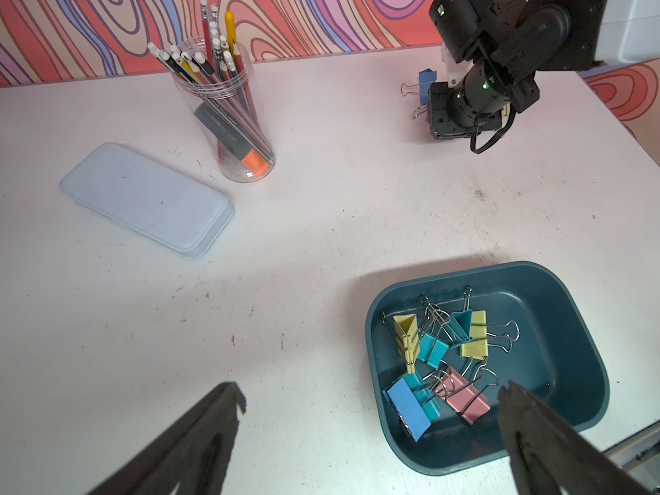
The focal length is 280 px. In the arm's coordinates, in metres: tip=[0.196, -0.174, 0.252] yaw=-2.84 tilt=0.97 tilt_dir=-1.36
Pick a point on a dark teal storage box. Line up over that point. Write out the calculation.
Dark teal storage box: pixel (587, 342)
Where the gripper would land: (341, 402)
Error right in the picture ≈ 0.265 m
Error up in the picture ≈ 0.053 m
Picture right, in the arm's axes = (cos(yaw), sin(yaw)) = (cos(-2.84), sin(-2.84)) = (-0.955, -0.297)
Picture up, in the arm's axes = (-sin(yaw), cos(yaw)) = (0.297, -0.955)
Move = error right * picture right + error up * picture up = 0.265 * (-0.955, -0.297) + 0.053 * (0.297, -0.955) = (-0.237, -0.129) m
Target = tip + move = (0.196, -0.174) + (-0.237, -0.129) = (-0.041, -0.303) m
Distance to move = sqrt((-0.237)^2 + (-0.129)^2) = 0.270 m
Lined up before the move (within 0.02 m)? 0.270 >= 0.02, so no
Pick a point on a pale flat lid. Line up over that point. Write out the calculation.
Pale flat lid: pixel (145, 199)
Where the gripper would land: (341, 402)
Error right in the picture ≈ -0.260 m
Error up in the picture ≈ 0.216 m
Picture right, in the arm's axes = (cos(yaw), sin(yaw)) = (cos(-2.84), sin(-2.84)) = (-0.955, -0.297)
Picture up, in the arm's axes = (-sin(yaw), cos(yaw)) = (0.297, -0.955)
Move = error right * picture right + error up * picture up = -0.260 * (-0.955, -0.297) + 0.216 * (0.297, -0.955) = (0.312, -0.129) m
Target = tip + move = (0.196, -0.174) + (0.312, -0.129) = (0.508, -0.303) m
Distance to move = sqrt(0.312^2 + (-0.129)^2) = 0.338 m
Lined up before the move (within 0.02 m)? 0.338 >= 0.02, so no
